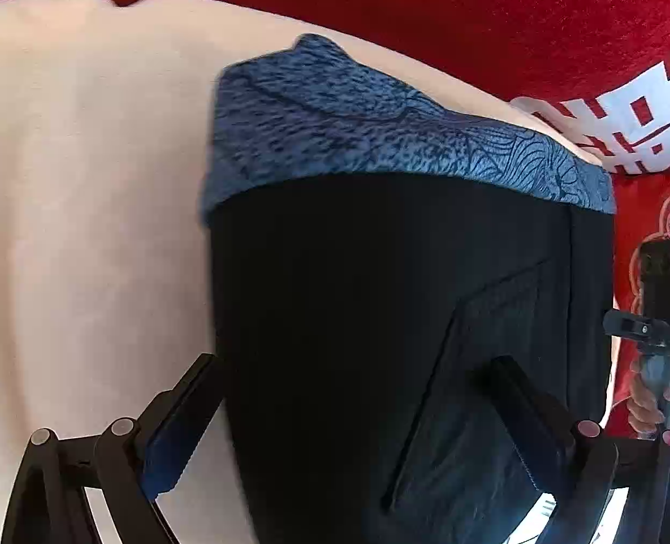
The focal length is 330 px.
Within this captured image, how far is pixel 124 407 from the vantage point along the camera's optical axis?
10.8 cm

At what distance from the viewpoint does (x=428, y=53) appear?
175mm

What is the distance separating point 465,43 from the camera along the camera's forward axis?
0.16 metres

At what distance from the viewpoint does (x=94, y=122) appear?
10.2 cm

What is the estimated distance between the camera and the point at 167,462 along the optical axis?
2.66 inches

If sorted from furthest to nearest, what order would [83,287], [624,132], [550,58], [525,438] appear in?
[624,132], [550,58], [83,287], [525,438]

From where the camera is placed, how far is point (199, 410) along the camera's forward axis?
0.09 meters

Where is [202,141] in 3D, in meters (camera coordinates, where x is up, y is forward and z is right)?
(0.054, 0.124, -0.056)

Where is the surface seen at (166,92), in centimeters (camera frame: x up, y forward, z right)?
(7.6, 11.5, -7.4)

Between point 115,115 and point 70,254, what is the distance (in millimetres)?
59

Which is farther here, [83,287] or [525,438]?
[83,287]

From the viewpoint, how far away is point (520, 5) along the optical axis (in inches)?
4.77

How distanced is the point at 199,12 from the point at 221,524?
0.811 feet

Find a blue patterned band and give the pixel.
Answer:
[353,138]

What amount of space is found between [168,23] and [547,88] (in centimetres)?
27.2

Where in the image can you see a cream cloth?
(56, 219)

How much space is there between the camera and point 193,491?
0.386 ft

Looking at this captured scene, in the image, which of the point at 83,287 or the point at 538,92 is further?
the point at 538,92
